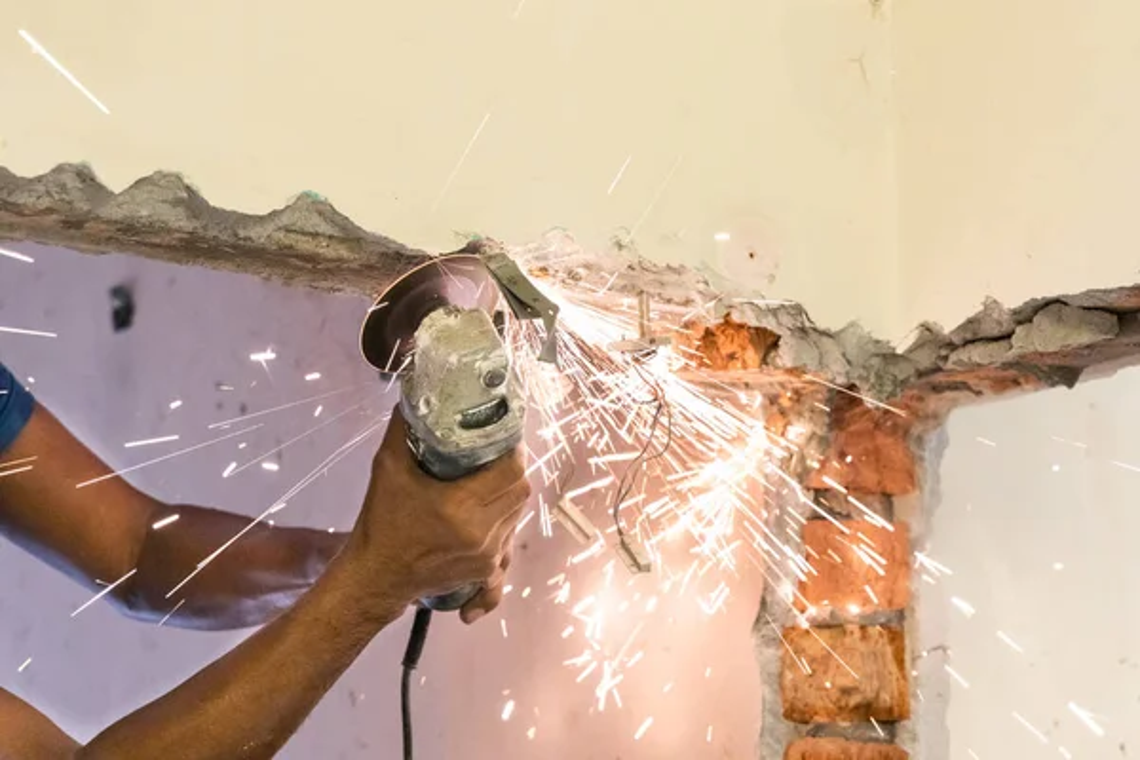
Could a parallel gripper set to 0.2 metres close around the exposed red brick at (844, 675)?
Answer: yes
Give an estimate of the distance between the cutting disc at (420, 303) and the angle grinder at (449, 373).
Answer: 0.20 metres
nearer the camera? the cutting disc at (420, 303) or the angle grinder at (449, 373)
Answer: the angle grinder
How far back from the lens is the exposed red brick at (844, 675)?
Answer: 1.50 metres
